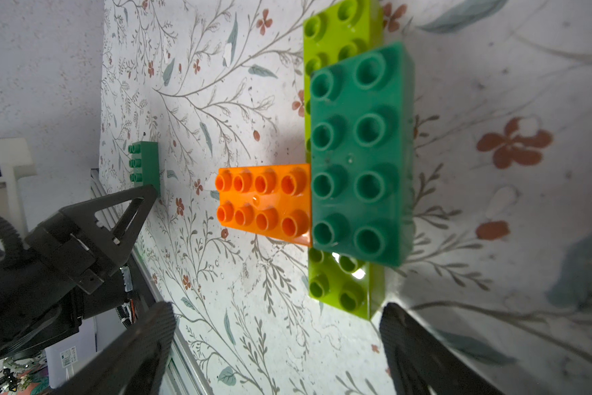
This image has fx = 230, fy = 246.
If the picture were rotated 90 degrees clockwise, would the orange brick located at <265, 200> appear above or below the stacked green brick located at <359, 154>?
Above
Suppose the stacked green brick located at <359, 154> gets towed away from the orange brick located at <265, 200>. Which side of the stacked green brick located at <359, 154> is at the front, right or left?
Right
